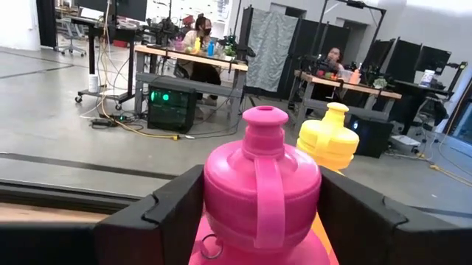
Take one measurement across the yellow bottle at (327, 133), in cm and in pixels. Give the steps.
Actual size ≈ 4.7 cm
Edges: (302, 123), (358, 145)
Size in the image = √((358 − 302)² + (145 − 123)²) = 60 px
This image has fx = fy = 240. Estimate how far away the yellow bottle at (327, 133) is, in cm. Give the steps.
Depth = focal length × actual size ÷ size in the image = 240 × 4.7 ÷ 60 = 18.8 cm
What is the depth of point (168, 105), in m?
2.718
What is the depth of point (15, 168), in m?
1.674
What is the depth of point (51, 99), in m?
2.952
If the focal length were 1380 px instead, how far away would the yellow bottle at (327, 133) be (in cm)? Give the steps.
Depth = focal length × actual size ÷ size in the image = 1380 × 4.7 ÷ 60 = 108.1 cm
